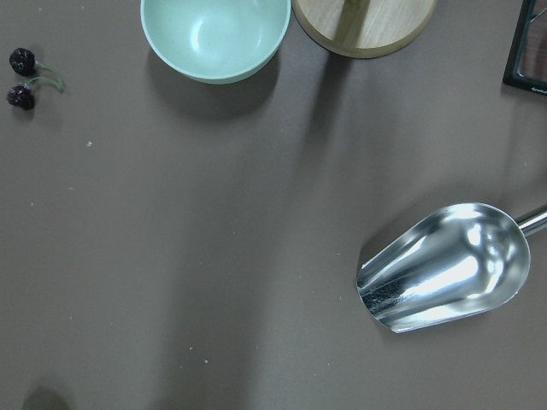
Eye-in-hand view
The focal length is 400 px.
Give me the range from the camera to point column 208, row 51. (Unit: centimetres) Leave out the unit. 39.6
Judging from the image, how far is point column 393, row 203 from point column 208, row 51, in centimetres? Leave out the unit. 23.9
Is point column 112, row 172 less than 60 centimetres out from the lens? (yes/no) Yes
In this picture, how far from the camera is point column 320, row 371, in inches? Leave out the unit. 14.9
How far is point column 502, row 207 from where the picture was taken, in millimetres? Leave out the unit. 387
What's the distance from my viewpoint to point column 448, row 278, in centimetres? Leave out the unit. 36.5
